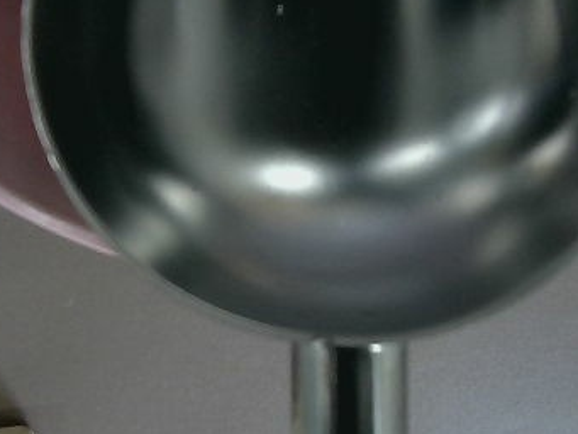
Between pixel <278, 329> and pixel <16, 258>, the more distant from the lens is pixel <16, 258>.
Pixel <514, 231> and pixel <278, 329> sit about 0.043 metres from each other.
The photo places pixel <73, 306> at a depth of 0.261 metres.
The estimated depth of pixel <373, 368> from the camera is 0.111 metres.
The estimated depth of pixel <305, 83> from the camera is 0.139 metres.
Pixel <266, 302> lies at roughly 0.126 metres from the camera.
